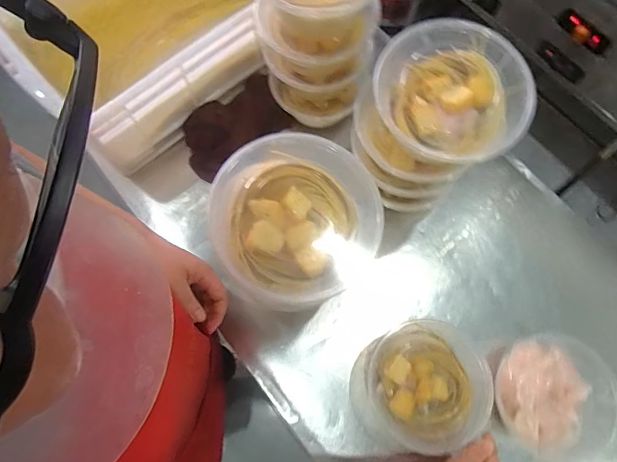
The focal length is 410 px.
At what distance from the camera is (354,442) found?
604mm

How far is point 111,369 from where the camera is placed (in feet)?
0.545

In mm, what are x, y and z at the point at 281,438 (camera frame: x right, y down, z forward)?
(-113, 872, 1723)

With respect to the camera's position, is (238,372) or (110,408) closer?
(110,408)

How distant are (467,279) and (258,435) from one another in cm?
139.6

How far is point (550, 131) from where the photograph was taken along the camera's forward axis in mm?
1665

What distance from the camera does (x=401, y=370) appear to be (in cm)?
59.7

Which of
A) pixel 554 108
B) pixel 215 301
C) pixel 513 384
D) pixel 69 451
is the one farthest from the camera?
pixel 554 108

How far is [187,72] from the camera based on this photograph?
640 mm

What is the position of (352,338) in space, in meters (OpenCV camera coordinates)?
(0.075, 0.182, 0.694)

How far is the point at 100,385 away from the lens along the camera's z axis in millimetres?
164

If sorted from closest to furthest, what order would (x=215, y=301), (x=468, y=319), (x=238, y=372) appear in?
(x=215, y=301) < (x=468, y=319) < (x=238, y=372)

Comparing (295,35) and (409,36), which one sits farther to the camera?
(295,35)

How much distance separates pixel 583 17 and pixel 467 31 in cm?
80.5

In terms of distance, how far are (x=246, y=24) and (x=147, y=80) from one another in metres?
0.183

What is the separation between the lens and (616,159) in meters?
1.534

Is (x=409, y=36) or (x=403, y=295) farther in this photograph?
(x=403, y=295)

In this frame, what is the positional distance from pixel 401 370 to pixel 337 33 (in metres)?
0.482

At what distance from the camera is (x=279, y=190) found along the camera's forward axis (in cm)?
43.2

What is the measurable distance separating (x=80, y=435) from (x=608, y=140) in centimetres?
188.2

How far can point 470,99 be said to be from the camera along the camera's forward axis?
0.469 meters

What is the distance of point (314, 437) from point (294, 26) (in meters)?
0.591

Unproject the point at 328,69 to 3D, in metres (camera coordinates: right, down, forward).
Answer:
(0.030, -0.242, 0.613)
